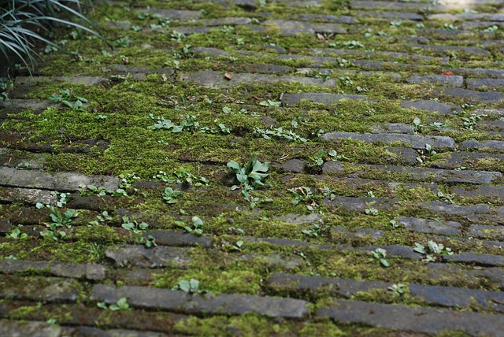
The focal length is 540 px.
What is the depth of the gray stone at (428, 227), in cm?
228.3
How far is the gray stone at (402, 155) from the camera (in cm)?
268.7
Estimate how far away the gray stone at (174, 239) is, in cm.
218.9
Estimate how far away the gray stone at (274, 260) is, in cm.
210.0
